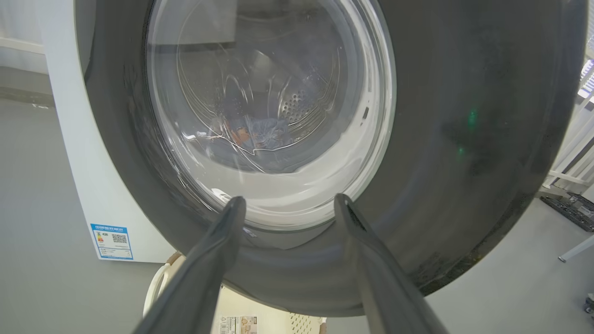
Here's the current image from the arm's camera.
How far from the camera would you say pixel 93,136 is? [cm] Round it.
Close to 31 cm.

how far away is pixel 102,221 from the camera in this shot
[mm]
About 389 mm from the camera.

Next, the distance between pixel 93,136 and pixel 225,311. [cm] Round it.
Estimated: 40 cm.

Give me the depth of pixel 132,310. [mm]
That's 401 mm.

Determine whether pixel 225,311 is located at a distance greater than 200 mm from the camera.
Yes

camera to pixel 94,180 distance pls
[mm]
Approximately 348 mm.

